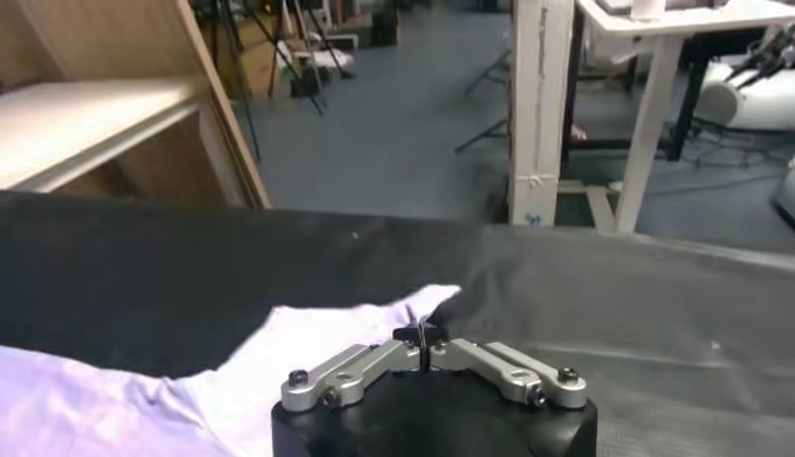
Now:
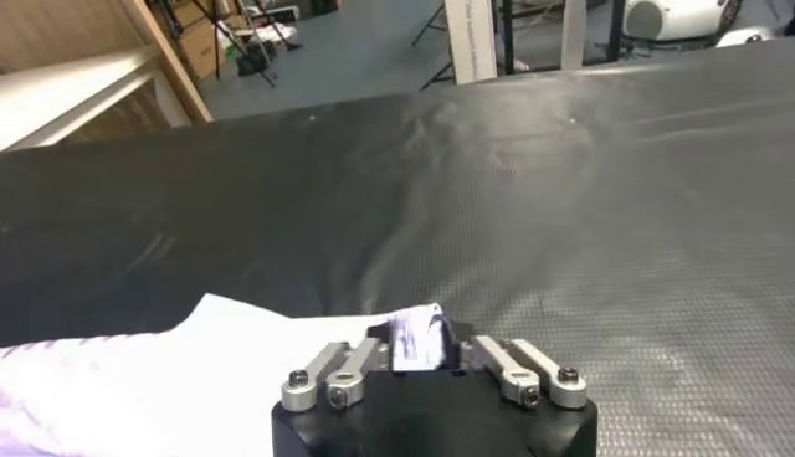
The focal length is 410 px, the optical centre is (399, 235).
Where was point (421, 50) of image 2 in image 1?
[475, 100]
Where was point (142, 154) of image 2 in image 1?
[147, 243]
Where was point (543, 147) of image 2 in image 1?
[676, 397]
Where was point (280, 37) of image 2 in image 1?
[335, 64]
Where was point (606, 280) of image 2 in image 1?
out of view
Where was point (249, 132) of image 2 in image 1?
[274, 241]
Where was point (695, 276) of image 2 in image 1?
out of view
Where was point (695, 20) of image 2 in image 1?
[774, 111]
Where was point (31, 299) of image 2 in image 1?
out of view
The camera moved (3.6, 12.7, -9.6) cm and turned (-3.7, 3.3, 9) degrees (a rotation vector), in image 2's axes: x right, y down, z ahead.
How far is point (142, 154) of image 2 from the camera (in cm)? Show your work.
Same point in image 1: (147, 243)
Lens distortion: small
Corrected for the turn = (147, 243) rotated by (3.7, -3.3, -9) degrees = (116, 259)
Shift in y = 259 − 154 = 105 px
Pixels from centre = 259 − 235 = 24 px
Depth = (focal length × move down − pixels from centre × move ahead) / shift = (410 × 12.7 − 24 × (-9.6)) / 105 = (5207 − (-230.4)) / 105 = 5437.4 / 105 = 51.8 cm
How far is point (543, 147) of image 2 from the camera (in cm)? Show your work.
Same point in image 1: (676, 397)
Lens distortion: small
Corrected for the turn = (676, 397) rotated by (3.7, -3.3, -9) degrees = (656, 321)
Shift in y = 321 − 147 = 174 px
Pixels from centre = 321 − 235 = 86 px
Depth = (focal length × move down − pixels from centre × move ahead) / shift = (410 × 12.7 − 86 × (-9.6)) / 174 = (5207 − (-825.6)) / 174 = 6032.6 / 174 = 34.7 cm
